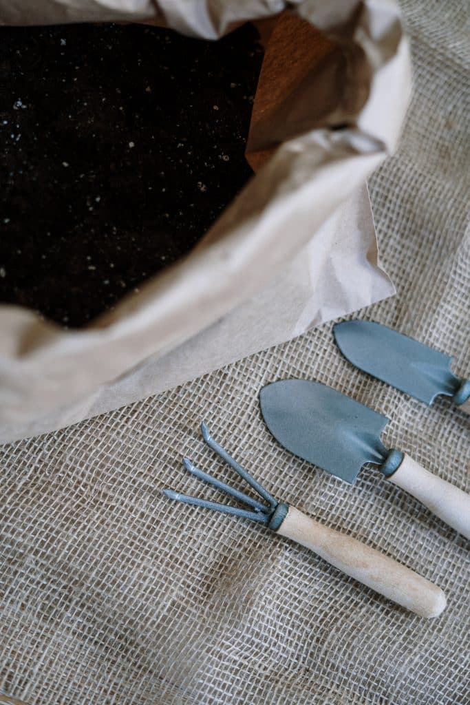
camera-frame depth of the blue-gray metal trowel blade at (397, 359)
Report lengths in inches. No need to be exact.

It's about 24 in away.

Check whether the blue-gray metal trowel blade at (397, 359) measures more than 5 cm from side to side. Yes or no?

No

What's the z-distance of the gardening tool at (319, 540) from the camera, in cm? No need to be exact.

That's 57 cm.

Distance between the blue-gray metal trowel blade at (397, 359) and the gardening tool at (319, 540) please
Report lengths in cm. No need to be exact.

14 cm

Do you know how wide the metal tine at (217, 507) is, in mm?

Maybe 5 mm.

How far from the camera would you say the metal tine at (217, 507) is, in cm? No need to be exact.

Roughly 58 cm.

